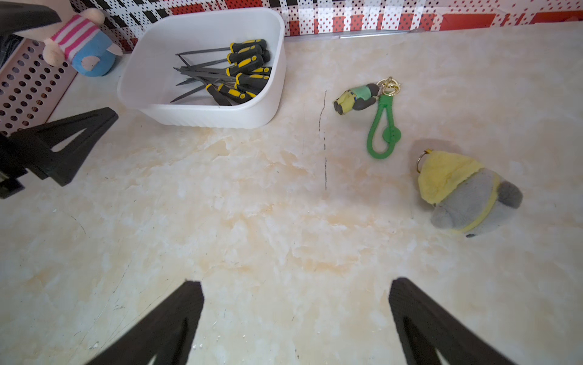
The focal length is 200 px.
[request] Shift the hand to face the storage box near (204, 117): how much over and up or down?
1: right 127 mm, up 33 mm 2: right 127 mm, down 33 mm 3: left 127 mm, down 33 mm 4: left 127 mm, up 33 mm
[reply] 4
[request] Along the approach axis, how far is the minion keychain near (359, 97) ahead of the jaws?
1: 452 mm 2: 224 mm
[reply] 2
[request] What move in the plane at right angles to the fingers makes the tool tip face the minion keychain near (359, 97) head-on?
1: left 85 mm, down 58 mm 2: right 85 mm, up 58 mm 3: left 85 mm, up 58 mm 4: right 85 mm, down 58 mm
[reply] 2
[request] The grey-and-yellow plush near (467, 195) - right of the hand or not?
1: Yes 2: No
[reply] 1
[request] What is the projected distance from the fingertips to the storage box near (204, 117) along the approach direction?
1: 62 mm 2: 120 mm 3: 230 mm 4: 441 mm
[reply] 3
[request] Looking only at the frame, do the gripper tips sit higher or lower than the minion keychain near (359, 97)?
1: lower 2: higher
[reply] 1
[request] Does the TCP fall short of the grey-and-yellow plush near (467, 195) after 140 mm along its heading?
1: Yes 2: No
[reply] 2
